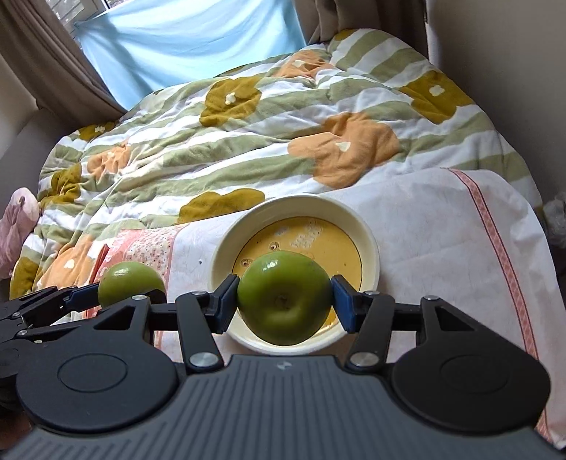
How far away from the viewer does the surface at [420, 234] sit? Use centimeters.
31.2 centimeters.
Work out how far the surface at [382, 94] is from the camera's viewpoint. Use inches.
27.0 inches.
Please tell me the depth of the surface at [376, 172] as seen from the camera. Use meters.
0.616 meters.
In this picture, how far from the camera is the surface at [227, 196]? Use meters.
0.688 meters.
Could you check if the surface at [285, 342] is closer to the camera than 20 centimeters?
Yes.
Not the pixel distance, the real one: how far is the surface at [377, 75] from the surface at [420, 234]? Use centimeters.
76.8 centimeters.
